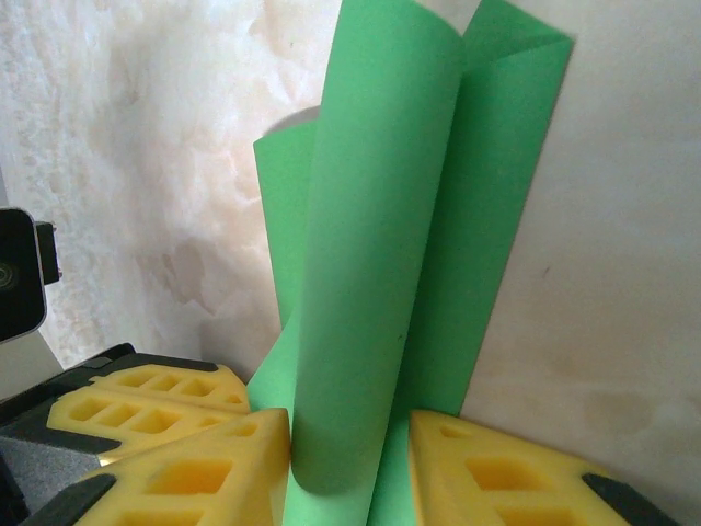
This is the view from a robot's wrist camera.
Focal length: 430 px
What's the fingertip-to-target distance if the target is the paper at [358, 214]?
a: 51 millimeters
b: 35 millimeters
a
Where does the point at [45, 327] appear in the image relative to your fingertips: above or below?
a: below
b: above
b
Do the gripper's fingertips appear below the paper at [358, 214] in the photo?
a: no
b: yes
b
